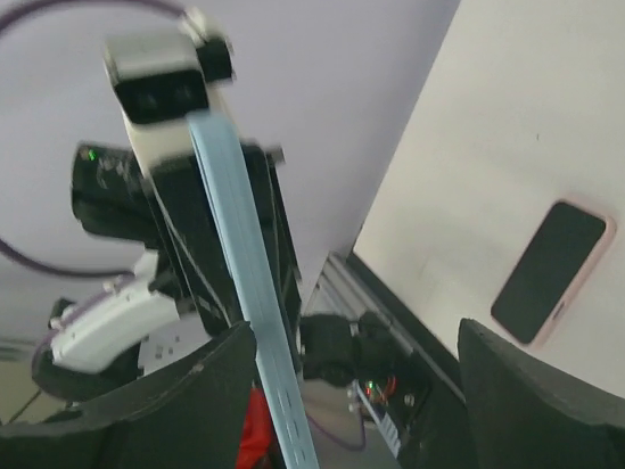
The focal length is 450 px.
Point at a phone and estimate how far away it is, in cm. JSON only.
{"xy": [573, 236], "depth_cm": 42.7}
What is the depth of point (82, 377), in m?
0.453
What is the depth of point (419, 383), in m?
0.577
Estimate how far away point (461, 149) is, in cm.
61.7
